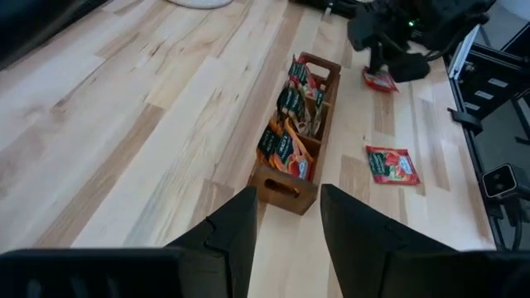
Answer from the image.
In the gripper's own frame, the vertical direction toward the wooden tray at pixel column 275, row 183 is down.
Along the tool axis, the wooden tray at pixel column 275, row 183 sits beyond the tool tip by 186 millimetres.
